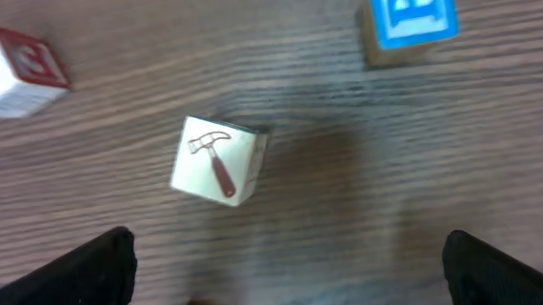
distance from fingertips to the red cube @ (x=30, y=80), in centimetres?
Answer:
14 cm.
distance from fingertips to the white cube @ (x=221, y=147), in centimetres?
Answer:
5 cm.
distance from fingertips to the blue-topped cube @ (x=412, y=20), in centimetres?
Answer:
9 cm.
